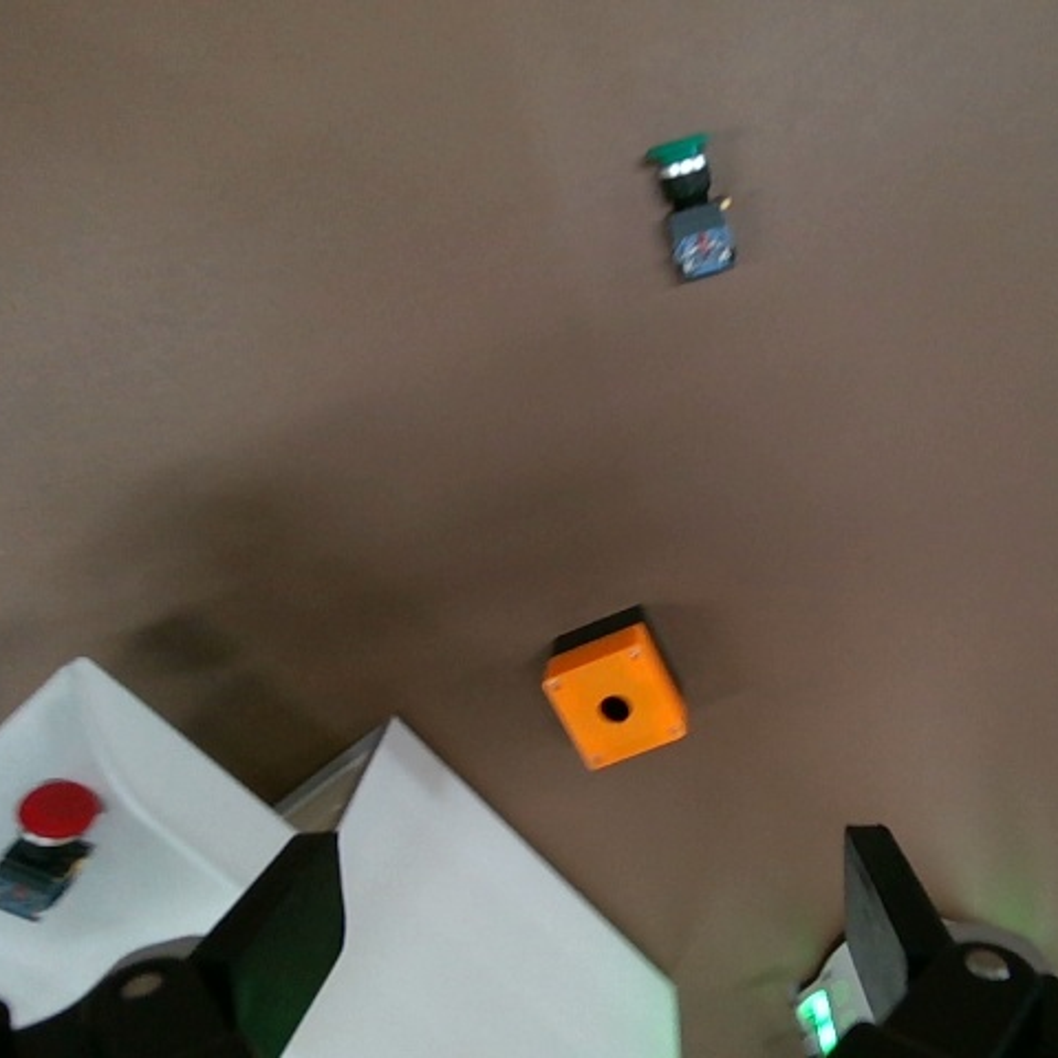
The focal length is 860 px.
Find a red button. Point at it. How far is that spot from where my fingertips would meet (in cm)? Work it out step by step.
Where the fingertips would meet: at (594, 843), depth ≈ 16.4 cm
Red button: at (60, 810), depth ≈ 48.0 cm
Ahead = object depth − fingertip depth = 48.0 − 16.4 = 31.6 cm
Right of the fingertips ≈ -32.5 cm
Down from the fingertips ≈ 9.8 cm
Total distance = √(ahead² + right² + down²) = √(31.6² + (-32.5)² + 9.8²) = 46.4 cm
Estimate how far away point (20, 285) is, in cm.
54.9
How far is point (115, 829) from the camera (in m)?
0.514
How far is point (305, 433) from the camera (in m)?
0.581
